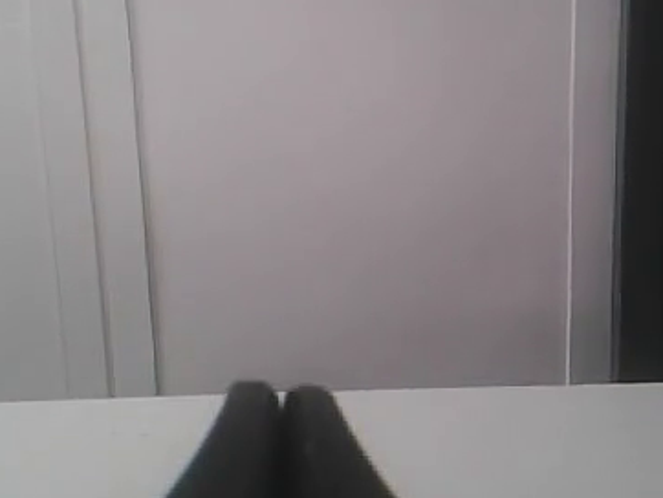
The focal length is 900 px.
* **the point at (596,171) camera distance (m):** 1.040
* **spatial distance the point at (240,151) to the point at (134,462) (m):** 0.458
* **sensor-to-point at (134,462) distance (m):** 0.667
* **sensor-to-point at (21,79) distance (m):** 1.013
* **camera-to-point at (251,19) distance (m):** 0.996
* **d(the point at (251,19), the point at (596,174)) (m):** 0.427
* **sensor-to-point at (240,151) distance (m):** 1.034
